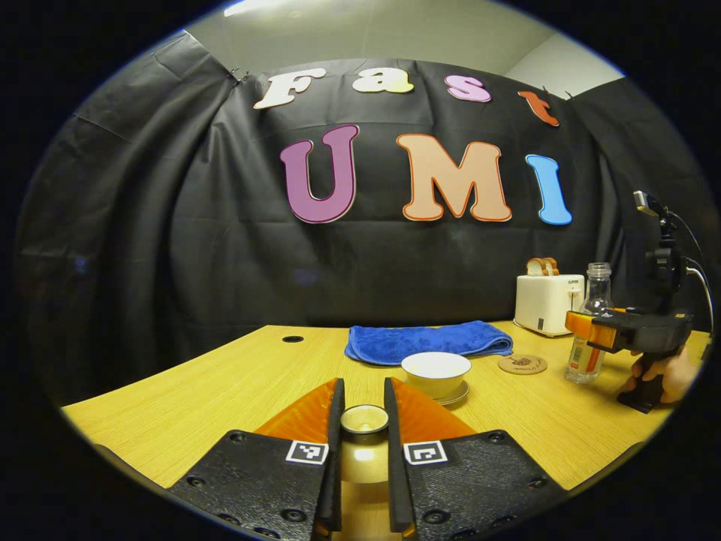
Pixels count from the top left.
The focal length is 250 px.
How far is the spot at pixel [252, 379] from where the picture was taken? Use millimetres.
296
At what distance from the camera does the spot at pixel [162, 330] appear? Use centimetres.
48.5
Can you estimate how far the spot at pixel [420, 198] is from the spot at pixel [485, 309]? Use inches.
16.1
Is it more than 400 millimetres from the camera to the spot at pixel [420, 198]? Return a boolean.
True
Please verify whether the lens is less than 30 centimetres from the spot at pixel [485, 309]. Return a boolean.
False
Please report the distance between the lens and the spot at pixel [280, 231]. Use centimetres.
67.0
